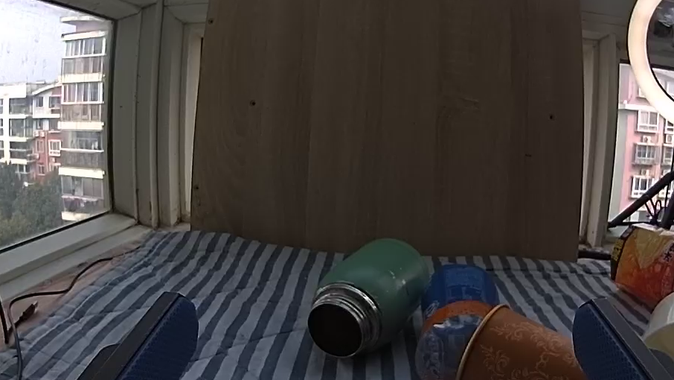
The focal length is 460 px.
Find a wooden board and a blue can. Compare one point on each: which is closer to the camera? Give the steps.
Wooden board: at (365, 105), depth ≈ 60.4 cm
Blue can: at (456, 283), depth ≈ 33.8 cm
Comparison: 33.8 < 60.4
Closer: blue can
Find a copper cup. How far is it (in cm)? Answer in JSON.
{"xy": [518, 370], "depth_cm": 23.7}
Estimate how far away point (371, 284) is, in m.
0.335
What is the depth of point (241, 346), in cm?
32.2
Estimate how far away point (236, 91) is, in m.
0.609
